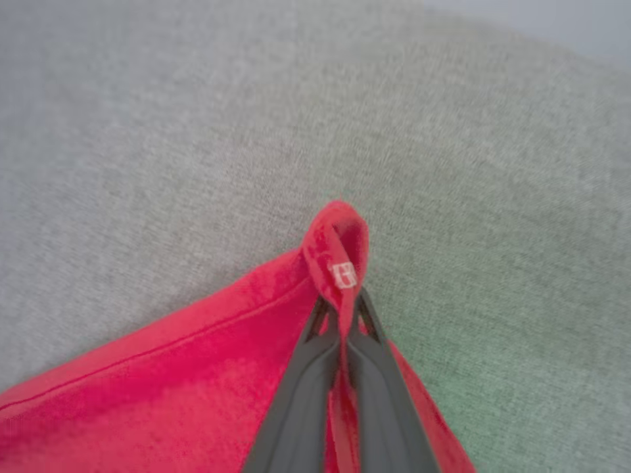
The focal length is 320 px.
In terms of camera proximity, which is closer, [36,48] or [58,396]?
[58,396]

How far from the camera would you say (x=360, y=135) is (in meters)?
0.154

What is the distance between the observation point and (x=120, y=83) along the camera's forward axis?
0.585 ft

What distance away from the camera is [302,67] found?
0.539 feet

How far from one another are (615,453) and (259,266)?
16.6 cm

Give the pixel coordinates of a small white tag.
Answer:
[342, 274]

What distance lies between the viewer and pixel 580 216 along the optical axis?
0.134m

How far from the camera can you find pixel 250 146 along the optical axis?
0.161m

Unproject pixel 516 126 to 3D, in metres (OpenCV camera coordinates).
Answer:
(0.094, -0.052, 0.144)

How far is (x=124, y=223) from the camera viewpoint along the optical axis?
0.538 ft

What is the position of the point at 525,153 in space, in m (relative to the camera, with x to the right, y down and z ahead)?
(0.097, -0.038, 0.142)

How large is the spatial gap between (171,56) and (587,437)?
265mm

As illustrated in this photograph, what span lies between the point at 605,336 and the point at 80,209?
25.0 centimetres

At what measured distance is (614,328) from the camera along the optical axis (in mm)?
125

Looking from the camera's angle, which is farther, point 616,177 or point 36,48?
point 36,48

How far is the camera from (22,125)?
18.3cm

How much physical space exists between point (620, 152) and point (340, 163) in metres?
0.130
